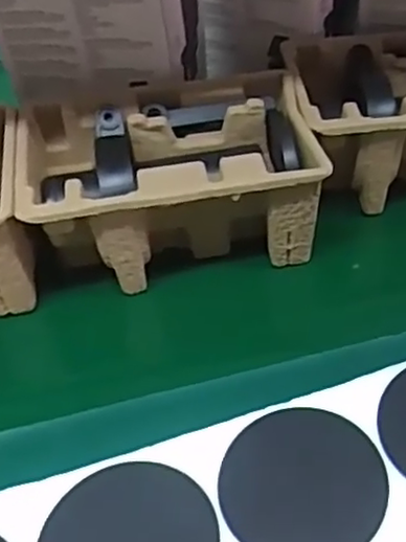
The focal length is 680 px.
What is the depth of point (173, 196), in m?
0.508
